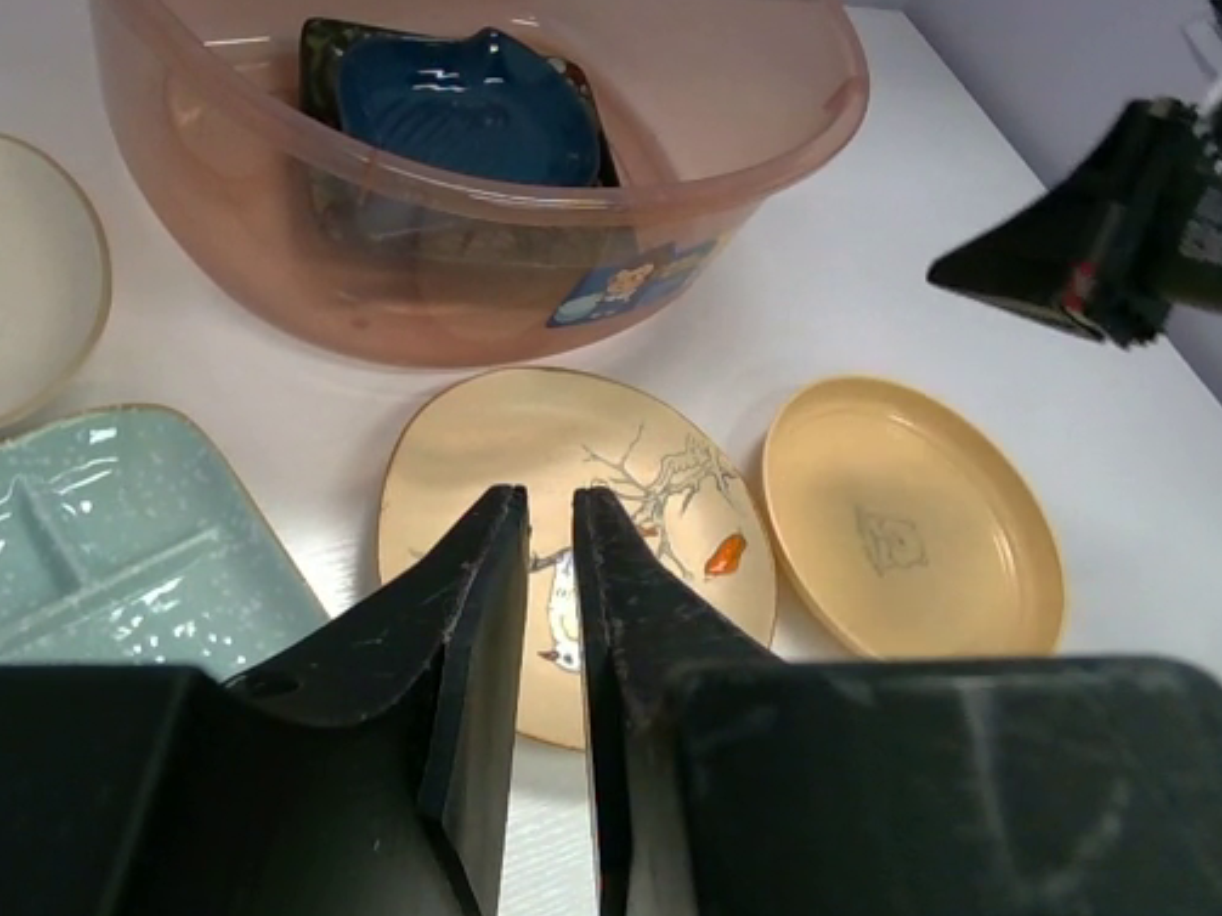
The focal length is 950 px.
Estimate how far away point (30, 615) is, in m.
0.354
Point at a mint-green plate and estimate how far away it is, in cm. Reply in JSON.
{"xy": [93, 540], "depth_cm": 37.4}
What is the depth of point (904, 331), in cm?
66.6
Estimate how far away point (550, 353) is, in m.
0.515
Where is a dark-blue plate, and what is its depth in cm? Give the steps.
Position in the image: (474, 105)
Edges: (337, 82), (595, 119)
Apparent size = √((595 - 337)² + (119 - 82)²) = 261 px
Actual size ≈ 15.9 cm
Distance = focal length × actual size / apparent size = 950 × 15.9 / 261 = 57.9 cm
